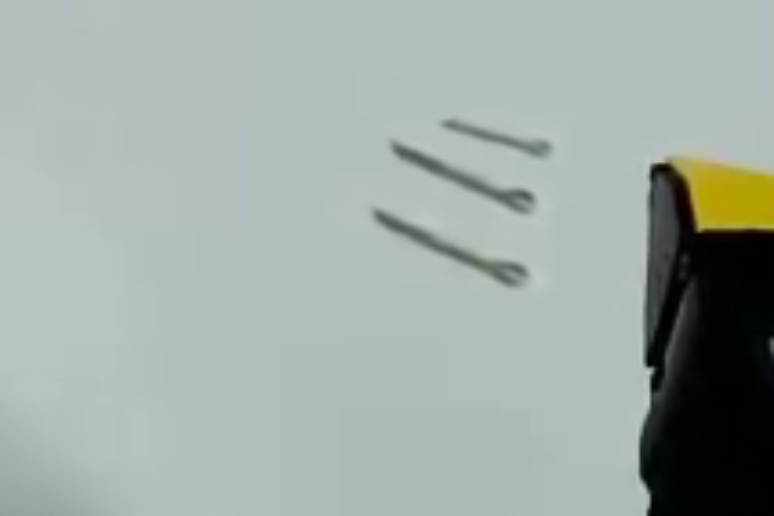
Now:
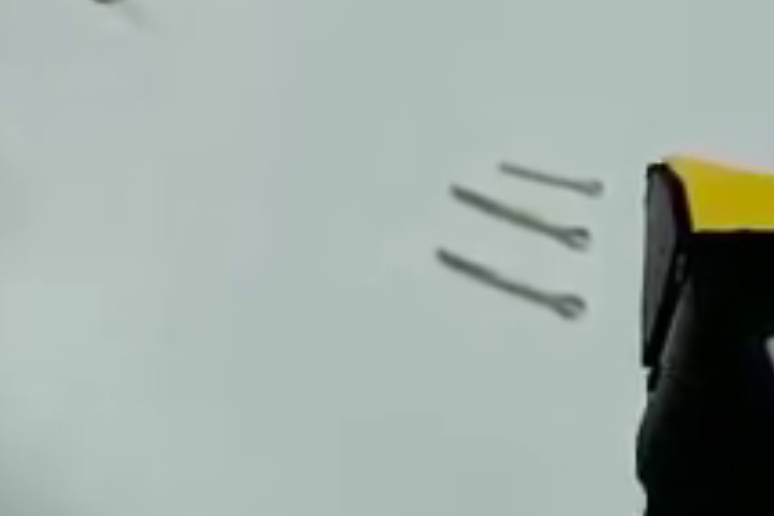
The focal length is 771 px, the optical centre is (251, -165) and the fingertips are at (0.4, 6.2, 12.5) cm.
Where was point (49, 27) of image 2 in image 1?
out of view
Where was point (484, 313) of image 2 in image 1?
[428, 279]
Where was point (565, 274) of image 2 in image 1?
[506, 238]
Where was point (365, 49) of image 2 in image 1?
out of view
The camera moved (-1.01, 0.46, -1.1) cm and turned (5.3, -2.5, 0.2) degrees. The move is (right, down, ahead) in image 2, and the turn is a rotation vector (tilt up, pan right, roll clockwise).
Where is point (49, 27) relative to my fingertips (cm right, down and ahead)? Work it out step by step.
In image 1: out of view, so can't triangulate
Depth by eye ≈ 34.4 cm
Right of the camera ≈ -9.5 cm
Down from the camera ≈ 9.0 cm
Offset = (right, down, depth) - fingertips = (-9.5, 9.0, 34.4) - (0.4, 6.2, 12.5) = (-9.9, 2.8, 21.9) cm
Between the fingers? no
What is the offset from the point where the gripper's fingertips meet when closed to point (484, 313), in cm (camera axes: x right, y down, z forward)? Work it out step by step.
In image 1: (428, 279)
Lens distortion: too large to triangulate
Depth by eye ≈ 19.5 cm
Right of the camera ≈ 7.1 cm
Down from the camera ≈ 14.6 cm
Offset = (right, down, depth) - fingertips = (7.1, 14.6, 19.5) - (0.4, 6.2, 12.5) = (6.7, 8.4, 7.0) cm
Between the fingers? no
